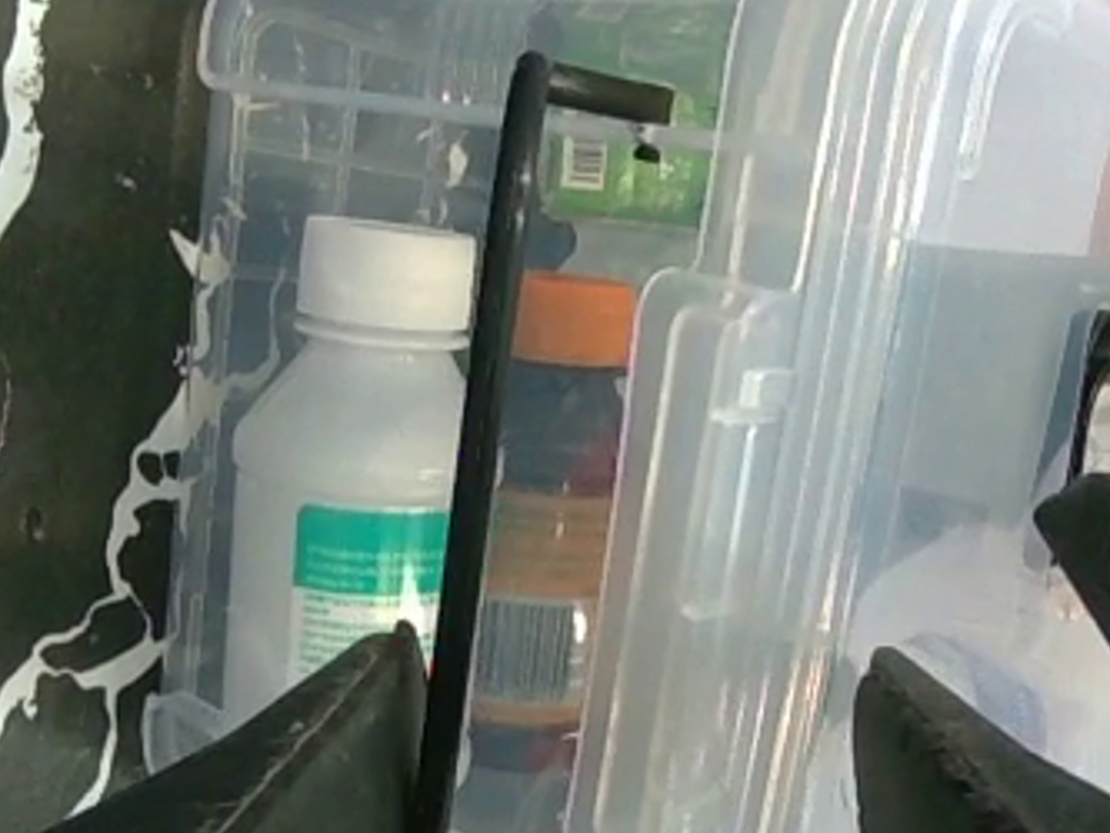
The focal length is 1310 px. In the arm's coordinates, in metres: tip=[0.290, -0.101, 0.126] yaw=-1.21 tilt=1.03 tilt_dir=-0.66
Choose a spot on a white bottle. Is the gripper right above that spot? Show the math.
White bottle: at (348, 444)
Spot straight below the gripper: (630, 661)
Offset right in the image ≈ 0.028 m (measured in the arm's xy plane; from this camera angle, the point appears left of the landing spot)
Offset up in the image ≈ 0.000 m
Image right, in the arm's axes = (cos(yaw), sin(yaw)) = (cos(-1.21), sin(-1.21)) = (0.353, -0.936)
Image up, in the arm's axes = (-sin(yaw), cos(yaw)) = (0.936, 0.353)
Move = offset right × image right + offset up × image up = 0.028 × (0.353, -0.936) + 0.000 × (0.936, 0.353) = (0.010, -0.026) m
New position = tip + move = (0.290, -0.101) + (0.010, -0.026) = (0.300, -0.127) m
Length of the move = √(0.010² + (-0.026)²) = 0.028 m
Lined up (within 0.02 m)? 0.028 ≥ 0.02, so no
